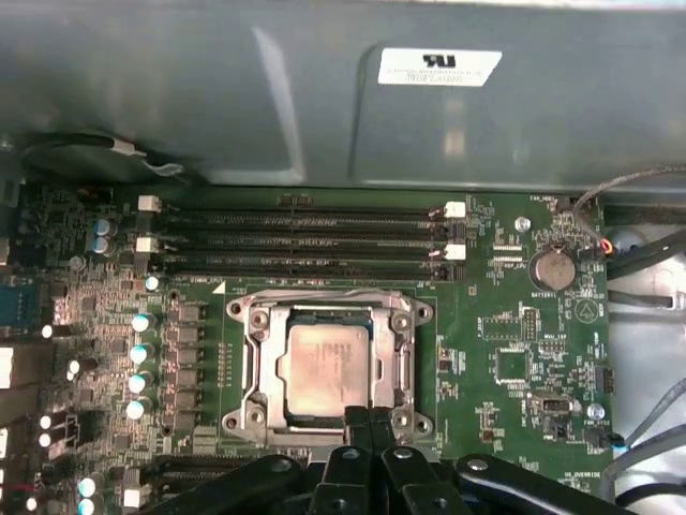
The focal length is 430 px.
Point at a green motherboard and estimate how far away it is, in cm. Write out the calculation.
Pixel: (491, 276)
Opposite edges: (57, 348), (607, 348)
Span in pixels = 607 - 57 = 550 px
Actual span ≈ 27.8 cm
Distance from the camera = focal length * actual span / span in pixels = 430 * 27.8 / 550 = 21.7 cm
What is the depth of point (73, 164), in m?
0.191
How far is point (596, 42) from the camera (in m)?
0.099
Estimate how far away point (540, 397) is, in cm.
21.1
